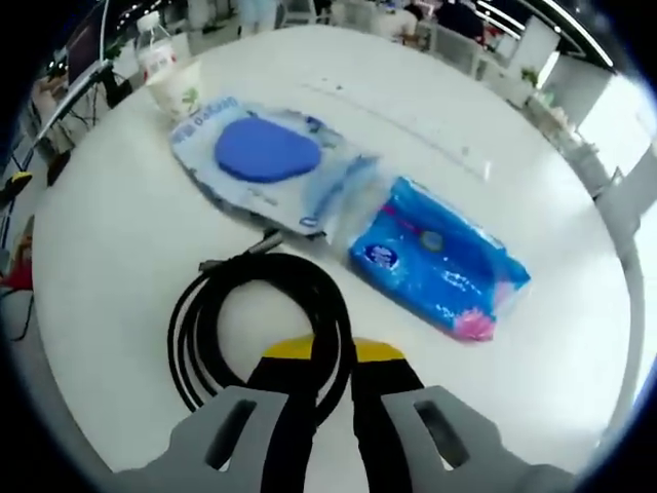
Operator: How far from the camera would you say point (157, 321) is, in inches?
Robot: Estimated at 4.4 inches.
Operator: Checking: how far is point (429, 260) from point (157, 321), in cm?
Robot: 20.1 centimeters or so.
